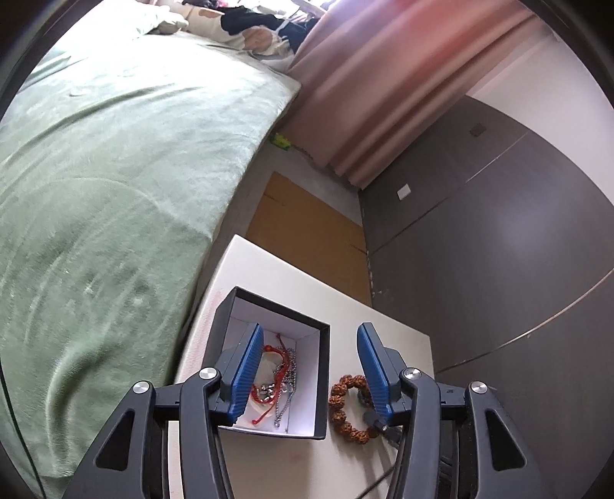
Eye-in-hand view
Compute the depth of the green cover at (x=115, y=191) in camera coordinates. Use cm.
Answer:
about 19.9 cm
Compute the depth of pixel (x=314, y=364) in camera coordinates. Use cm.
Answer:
about 21.2 cm
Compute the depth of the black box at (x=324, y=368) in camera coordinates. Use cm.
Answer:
about 20.1 cm
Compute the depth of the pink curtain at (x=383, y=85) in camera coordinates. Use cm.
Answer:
about 99.7 cm
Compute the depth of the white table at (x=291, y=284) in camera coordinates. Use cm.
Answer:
about 30.2 cm
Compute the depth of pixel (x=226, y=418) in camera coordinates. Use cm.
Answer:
about 6.2 cm
